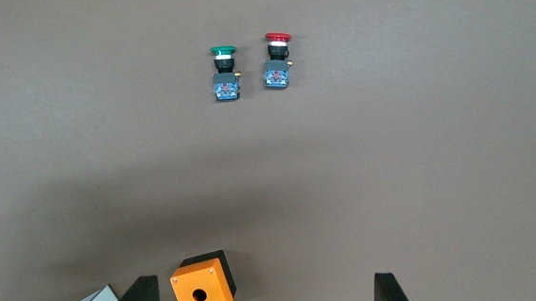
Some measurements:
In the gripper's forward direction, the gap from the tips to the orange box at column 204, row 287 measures 36.7 cm.
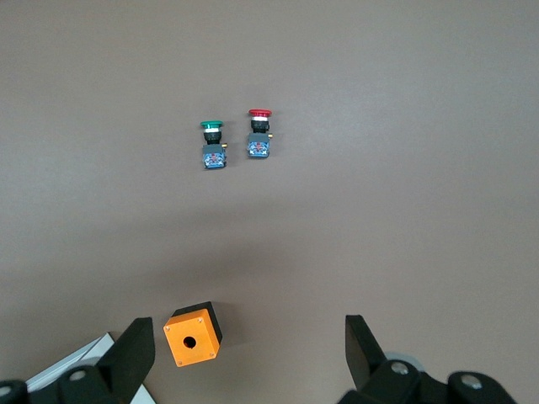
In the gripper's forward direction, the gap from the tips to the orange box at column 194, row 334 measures 36.5 cm.
